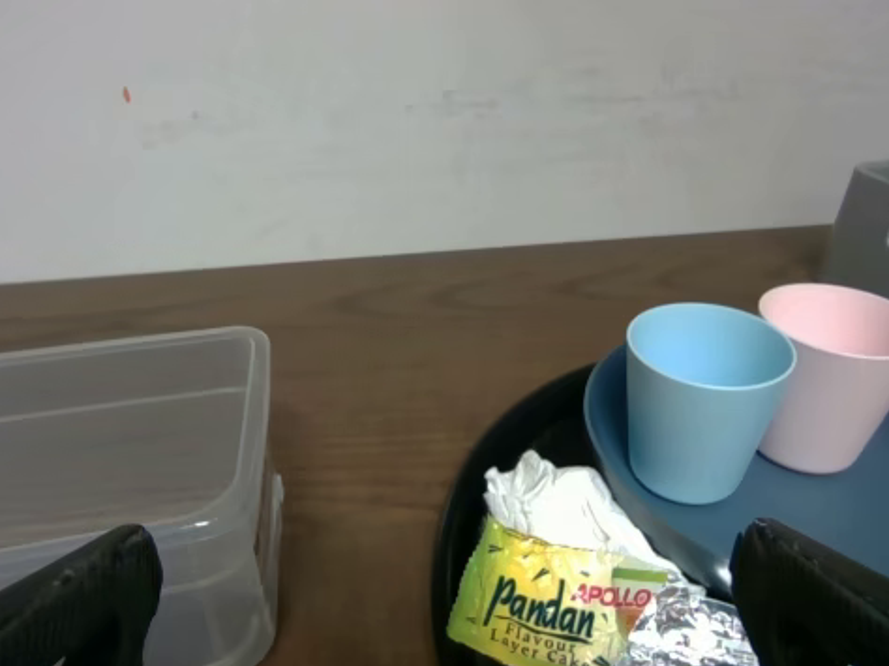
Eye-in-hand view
To bring the white tissue within the gripper's grasp, should the gripper travel toward the camera image's left side?
no
From the camera's view, does the white tissue add to the count of things on the gripper's left side?
no
